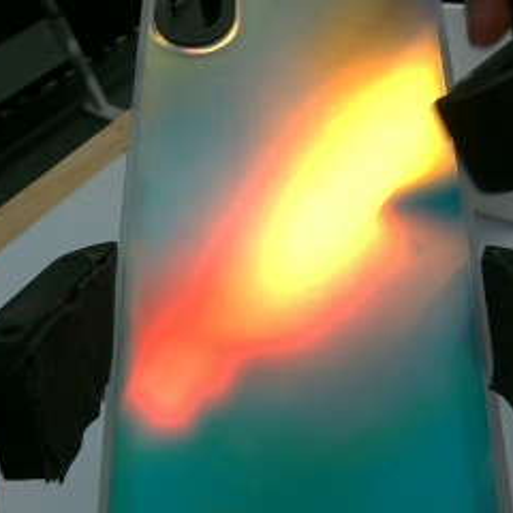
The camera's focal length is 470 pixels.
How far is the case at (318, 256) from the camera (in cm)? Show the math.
Real size: about 6.4 cm
Edges: (120, 256), (471, 256)
Size in the image = 471 - 120 = 351 px
Depth = focal length * real size / size in the image = 470 * 6.4 / 351 = 8.6 cm
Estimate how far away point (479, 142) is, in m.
0.083
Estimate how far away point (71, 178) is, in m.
0.495
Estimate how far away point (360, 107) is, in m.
0.094
